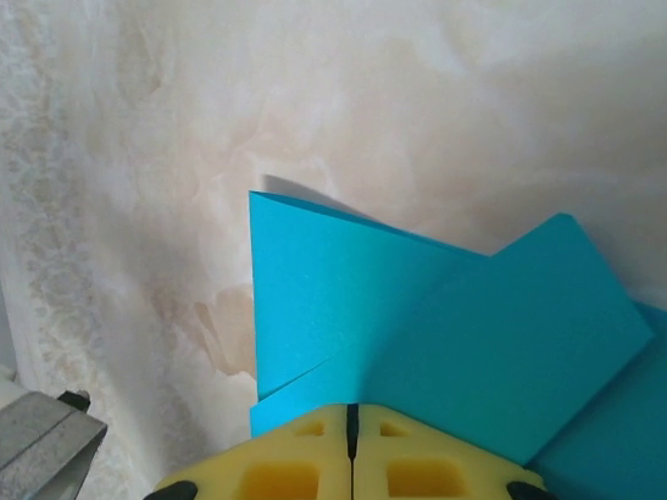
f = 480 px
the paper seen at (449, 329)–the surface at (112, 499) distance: 30.3 centimeters.
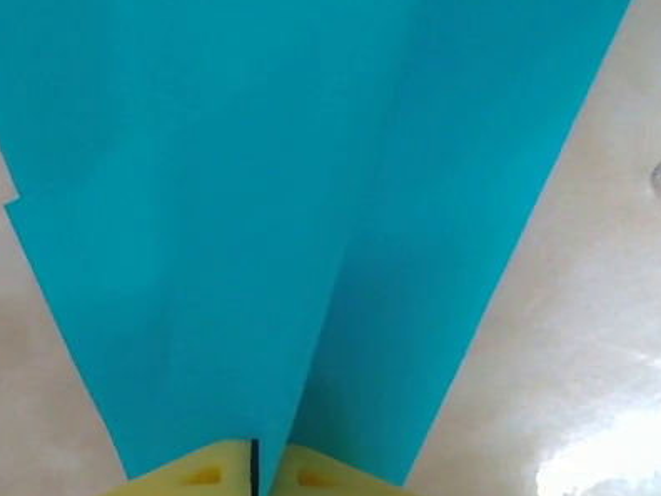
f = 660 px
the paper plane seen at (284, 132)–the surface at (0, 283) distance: 4.9 centimeters.
